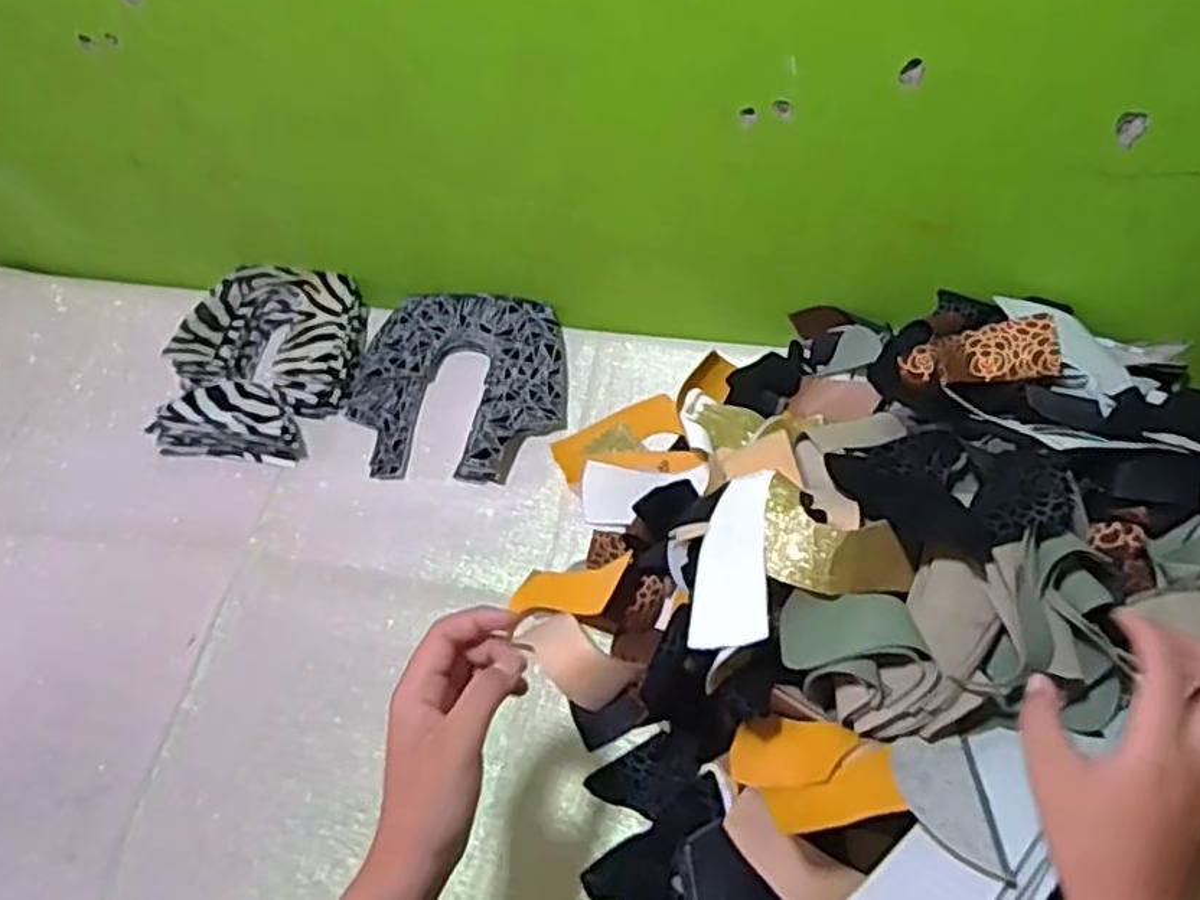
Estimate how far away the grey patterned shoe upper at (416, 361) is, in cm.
78.4
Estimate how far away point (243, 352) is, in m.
0.780
